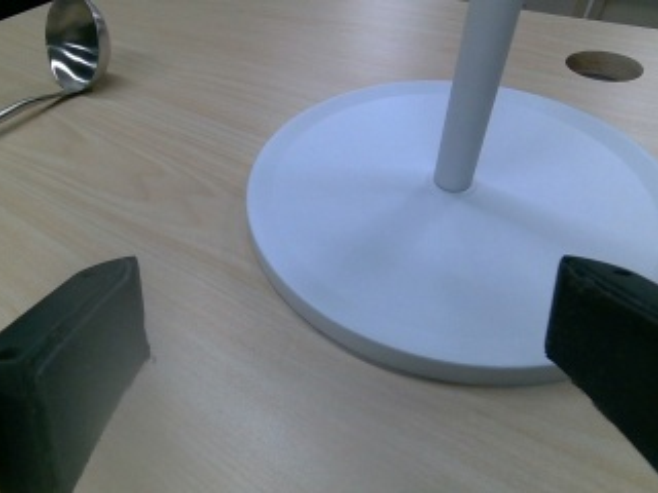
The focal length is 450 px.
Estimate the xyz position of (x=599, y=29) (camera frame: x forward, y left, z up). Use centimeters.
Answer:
(37.3, -21.9, 17.6)

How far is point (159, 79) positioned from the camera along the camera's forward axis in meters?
0.34

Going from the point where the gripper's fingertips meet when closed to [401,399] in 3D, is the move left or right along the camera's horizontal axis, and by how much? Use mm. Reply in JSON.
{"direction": "right", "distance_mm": 24}

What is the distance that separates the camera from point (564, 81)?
31.9 centimetres

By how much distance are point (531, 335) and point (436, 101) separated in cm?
16.9

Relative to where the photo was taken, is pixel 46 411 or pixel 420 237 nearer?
pixel 46 411

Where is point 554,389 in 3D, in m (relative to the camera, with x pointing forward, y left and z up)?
(0.164, -0.080, -0.051)

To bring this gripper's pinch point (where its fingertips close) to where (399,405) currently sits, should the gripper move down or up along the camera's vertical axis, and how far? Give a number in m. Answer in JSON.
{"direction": "down", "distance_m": 0.050}

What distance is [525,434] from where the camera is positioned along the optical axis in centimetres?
15.3

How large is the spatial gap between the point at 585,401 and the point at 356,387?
79 millimetres

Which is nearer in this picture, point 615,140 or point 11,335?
point 11,335

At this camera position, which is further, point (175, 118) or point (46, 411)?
point (175, 118)

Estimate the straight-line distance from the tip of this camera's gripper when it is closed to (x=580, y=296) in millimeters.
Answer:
52

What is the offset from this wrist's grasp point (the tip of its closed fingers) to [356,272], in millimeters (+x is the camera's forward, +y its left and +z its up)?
(76, -9, -4)

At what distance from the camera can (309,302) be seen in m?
0.18

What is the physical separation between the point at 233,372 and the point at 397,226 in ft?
0.32

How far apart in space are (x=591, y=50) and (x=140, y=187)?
343 millimetres

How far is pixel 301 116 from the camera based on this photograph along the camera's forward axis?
27.5 cm

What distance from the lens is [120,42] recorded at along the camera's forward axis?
0.40 m

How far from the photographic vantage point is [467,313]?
173 millimetres

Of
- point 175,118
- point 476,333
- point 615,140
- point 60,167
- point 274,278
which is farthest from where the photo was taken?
point 175,118

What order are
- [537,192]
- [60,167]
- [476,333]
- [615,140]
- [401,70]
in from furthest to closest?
[401,70] > [60,167] > [615,140] > [537,192] > [476,333]

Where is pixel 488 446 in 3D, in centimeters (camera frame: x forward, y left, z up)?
(15.0, -5.2, -6.6)

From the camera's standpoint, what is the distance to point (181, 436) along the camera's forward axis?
153mm

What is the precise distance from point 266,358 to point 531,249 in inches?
4.71

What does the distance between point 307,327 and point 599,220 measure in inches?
5.43

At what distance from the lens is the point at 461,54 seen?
0.598 ft
